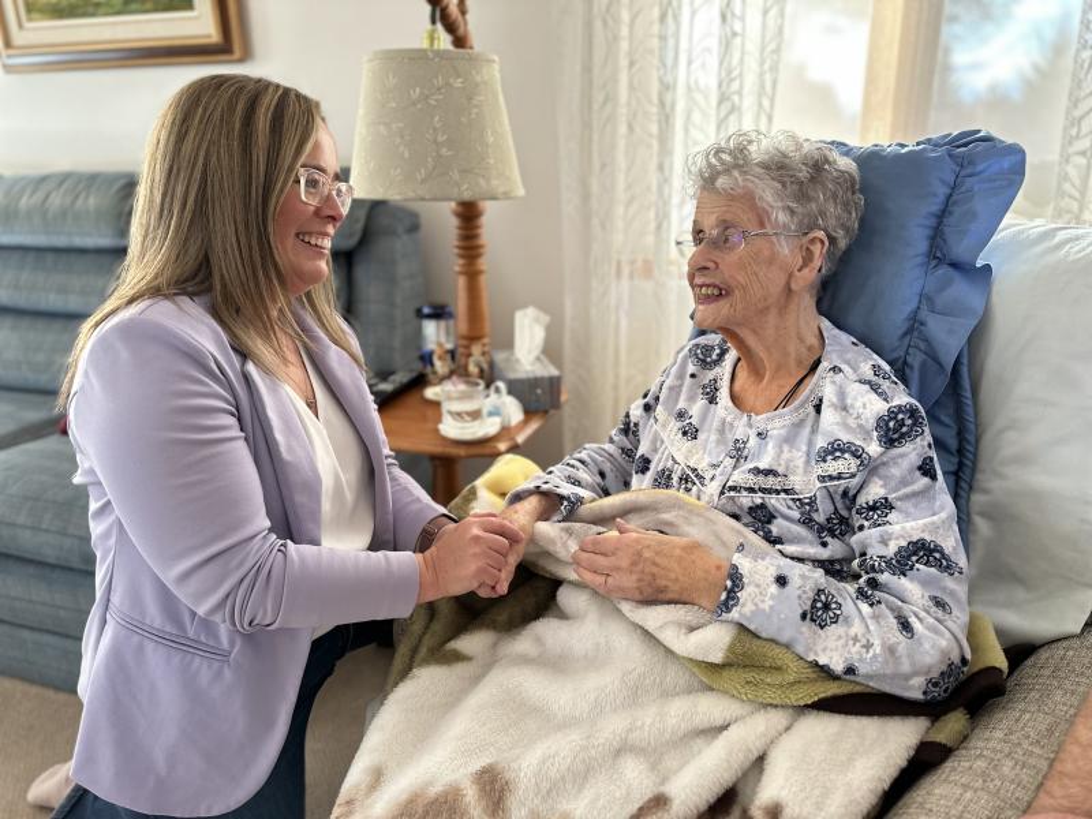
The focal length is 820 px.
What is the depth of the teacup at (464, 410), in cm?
174.4
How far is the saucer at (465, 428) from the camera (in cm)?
175.3
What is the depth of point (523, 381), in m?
1.937
